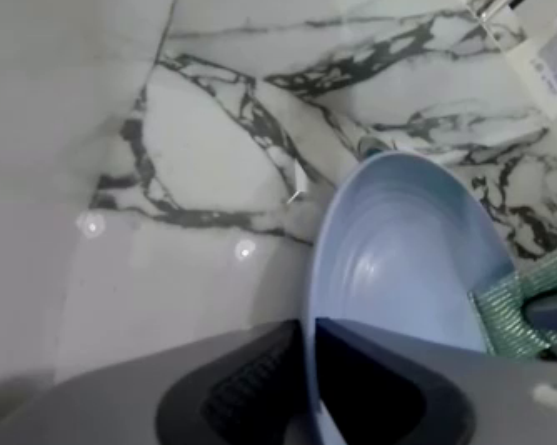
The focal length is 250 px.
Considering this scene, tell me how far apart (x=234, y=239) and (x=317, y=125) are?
11.6 cm

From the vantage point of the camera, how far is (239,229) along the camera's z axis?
12.5 centimetres

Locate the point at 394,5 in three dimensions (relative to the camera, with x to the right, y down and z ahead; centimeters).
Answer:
(7.1, -13.5, 11.4)

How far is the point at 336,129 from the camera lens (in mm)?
194

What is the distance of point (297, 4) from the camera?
0.120 meters

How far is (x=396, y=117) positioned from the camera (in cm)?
20.5

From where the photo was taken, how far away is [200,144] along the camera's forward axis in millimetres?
133

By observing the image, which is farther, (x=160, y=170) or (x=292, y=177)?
(x=292, y=177)

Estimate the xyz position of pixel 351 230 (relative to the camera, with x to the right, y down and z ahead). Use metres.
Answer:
(0.043, 0.005, 0.144)

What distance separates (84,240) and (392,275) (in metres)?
0.168

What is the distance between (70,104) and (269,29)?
127 millimetres

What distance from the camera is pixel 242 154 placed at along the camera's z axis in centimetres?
14.3

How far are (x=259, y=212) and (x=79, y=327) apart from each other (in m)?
0.097

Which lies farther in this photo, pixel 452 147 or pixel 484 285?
pixel 452 147

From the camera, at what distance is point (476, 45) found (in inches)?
4.97

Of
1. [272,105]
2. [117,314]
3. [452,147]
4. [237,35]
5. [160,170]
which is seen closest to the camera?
[117,314]

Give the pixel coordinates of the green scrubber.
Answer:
[536, 292]

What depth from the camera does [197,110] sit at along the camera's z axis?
14.0cm
